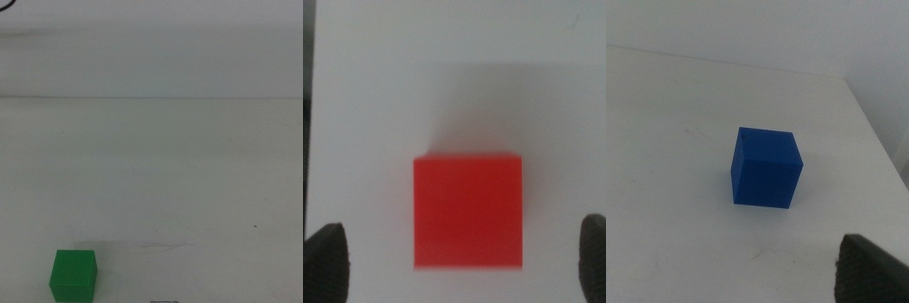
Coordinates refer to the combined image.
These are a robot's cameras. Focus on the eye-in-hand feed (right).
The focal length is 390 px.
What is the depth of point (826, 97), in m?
0.575
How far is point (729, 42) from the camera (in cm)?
60.9
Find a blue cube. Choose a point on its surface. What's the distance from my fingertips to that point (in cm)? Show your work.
Where the fingertips would meet: at (723, 258), depth ≈ 11.9 cm
Blue cube: at (766, 166), depth ≈ 33.0 cm
Forward = object depth − fingertip depth = 33.0 − 11.9 = 21.1 cm
Right of the fingertips ≈ 4.9 cm
Down from the fingertips ≈ -2.1 cm
Distance = √(forward² + right² + down²) = √(21.1² + 4.9² + (-2.1)²) = 21.8 cm
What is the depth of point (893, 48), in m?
0.605
